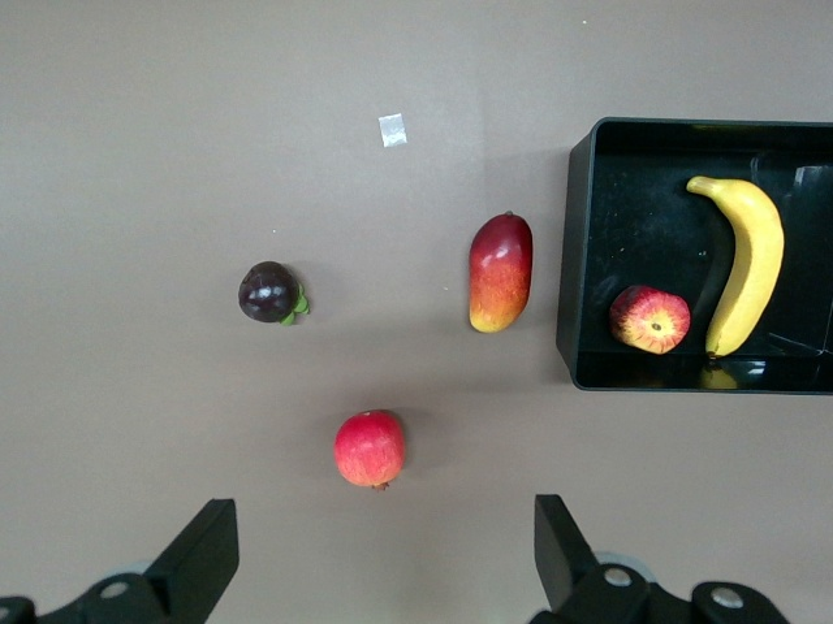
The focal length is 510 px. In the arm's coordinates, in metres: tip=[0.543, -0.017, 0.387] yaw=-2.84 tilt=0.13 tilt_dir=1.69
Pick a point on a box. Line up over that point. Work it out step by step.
Box: pixel (581, 261)
Going straight down, the gripper lands at: (419, 298)
Gap right in the picture: about 0.147 m
Gap up in the picture: about 0.048 m
Picture right, in the arm's axes = (cos(yaw), sin(yaw)) = (cos(-2.84), sin(-2.84)) = (-0.955, -0.297)
Picture up, in the arm's axes = (-sin(yaw), cos(yaw)) = (0.297, -0.955)
Move = gap right * picture right + gap up * picture up = 0.147 * (-0.955, -0.297) + 0.048 * (0.297, -0.955) = (-0.126, -0.089) m
Goal = tip + move = (0.543, -0.017) + (-0.126, -0.089) = (0.417, -0.106) m
Distance to move = sqrt((-0.126)^2 + (-0.089)^2) = 0.154 m
Lined up to begin with (within 0.02 m)? 0.154 >= 0.02, so no
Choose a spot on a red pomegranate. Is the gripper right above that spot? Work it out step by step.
Red pomegranate: pixel (370, 447)
Going straight down, the gripper lands at: (419, 298)
Gap right in the picture: about -0.051 m
Gap up in the picture: about -0.140 m
Picture right, in the arm's axes = (cos(yaw), sin(yaw)) = (cos(-2.84), sin(-2.84)) = (-0.955, -0.297)
Picture up, in the arm's axes = (-sin(yaw), cos(yaw)) = (0.297, -0.955)
Move = gap right * picture right + gap up * picture up = -0.051 * (-0.955, -0.297) + (-0.140) * (0.297, -0.955) = (0.007, 0.149) m
Goal = tip + move = (0.543, -0.017) + (0.007, 0.149) = (0.550, 0.132) m
Distance to move = sqrt(0.007^2 + 0.149^2) = 0.149 m
Lined up (within 0.02 m)? 0.149 >= 0.02, so no
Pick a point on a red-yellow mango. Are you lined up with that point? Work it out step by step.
Red-yellow mango: pixel (501, 272)
Going straight down, the gripper lands at: (419, 298)
Gap right in the picture: about 0.081 m
Gap up in the picture: about 0.035 m
Picture right, in the arm's axes = (cos(yaw), sin(yaw)) = (cos(-2.84), sin(-2.84)) = (-0.955, -0.297)
Picture up, in the arm's axes = (-sin(yaw), cos(yaw)) = (0.297, -0.955)
Move = gap right * picture right + gap up * picture up = 0.081 * (-0.955, -0.297) + 0.035 * (0.297, -0.955) = (-0.067, -0.057) m
Goal = tip + move = (0.543, -0.017) + (-0.067, -0.057) = (0.476, -0.074) m
Distance to move = sqrt((-0.067)^2 + (-0.057)^2) = 0.088 m
Lined up (within 0.02 m)? 0.088 >= 0.02, so no
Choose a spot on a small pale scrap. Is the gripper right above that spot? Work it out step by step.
Small pale scrap: pixel (392, 129)
Going straight down, the gripper lands at: (419, 298)
Gap right in the picture: about -0.024 m
Gap up in the picture: about 0.175 m
Picture right, in the arm's axes = (cos(yaw), sin(yaw)) = (cos(-2.84), sin(-2.84)) = (-0.955, -0.297)
Picture up, in the arm's axes = (-sin(yaw), cos(yaw)) = (0.297, -0.955)
Move = gap right * picture right + gap up * picture up = -0.024 * (-0.955, -0.297) + 0.175 * (0.297, -0.955) = (0.075, -0.160) m
Goal = tip + move = (0.543, -0.017) + (0.075, -0.160) = (0.618, -0.177) m
Distance to move = sqrt(0.075^2 + (-0.160)^2) = 0.177 m
Lined up (within 0.02 m)? 0.177 >= 0.02, so no
